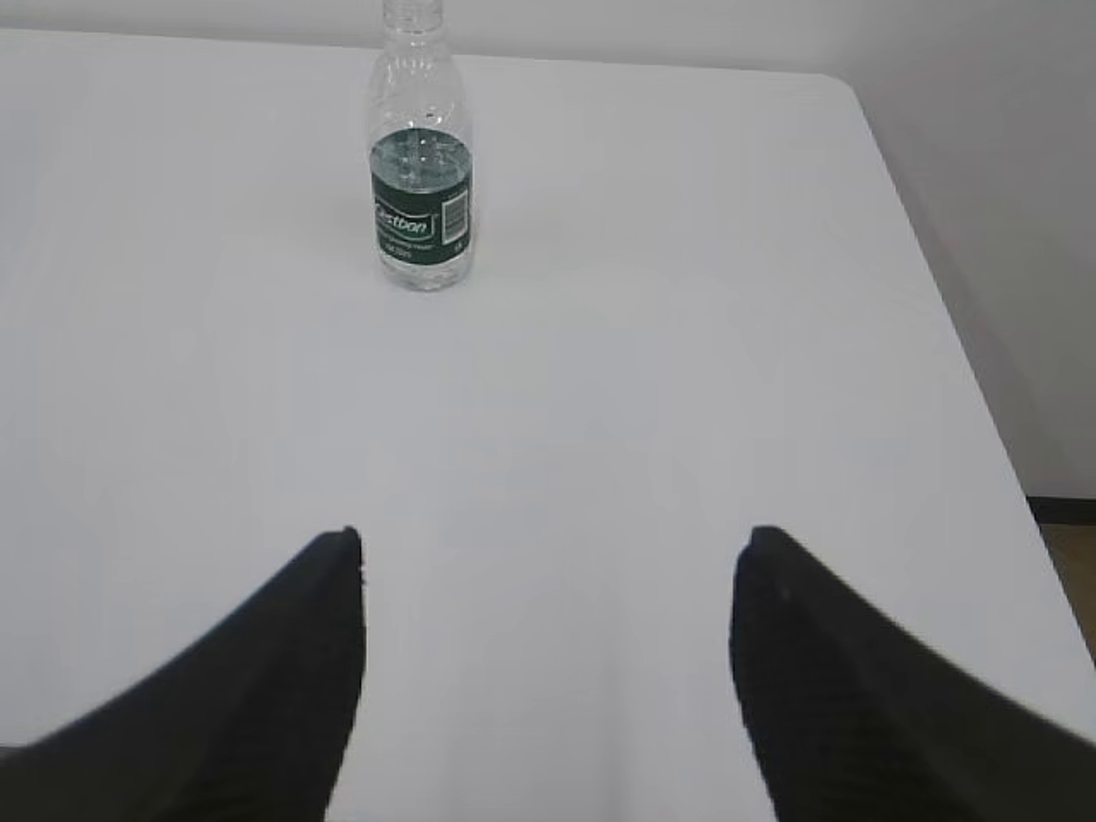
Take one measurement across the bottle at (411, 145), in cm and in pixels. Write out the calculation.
True size ≈ 5.7 cm
Endpoints: (367, 145), (473, 145)
Size in the image = 473 − 367 = 106 px
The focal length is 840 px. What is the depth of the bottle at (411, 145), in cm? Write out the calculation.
Depth = focal length × true size / size in the image = 840 × 5.7 / 106 = 45.2 cm
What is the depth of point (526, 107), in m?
0.660
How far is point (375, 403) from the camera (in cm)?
46.1
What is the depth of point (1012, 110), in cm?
72.1
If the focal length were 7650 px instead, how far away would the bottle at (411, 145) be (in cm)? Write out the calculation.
Depth = focal length × true size / size in the image = 7650 × 5.7 / 106 = 411.4 cm
